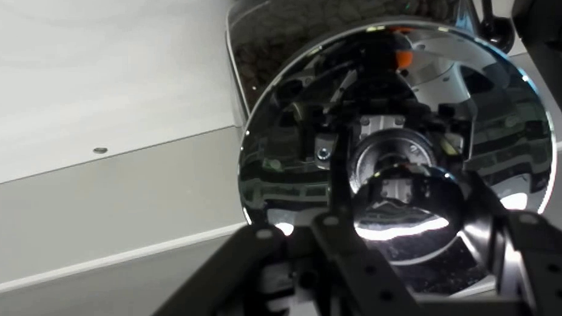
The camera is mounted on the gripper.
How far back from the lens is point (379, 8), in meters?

That's 0.212 m.

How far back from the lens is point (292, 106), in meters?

That's 0.178 m.

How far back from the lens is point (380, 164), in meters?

That's 0.168 m.

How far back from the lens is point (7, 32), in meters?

That's 0.290 m.

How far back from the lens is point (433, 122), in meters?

That's 0.169 m.

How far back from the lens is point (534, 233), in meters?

That's 0.113 m.

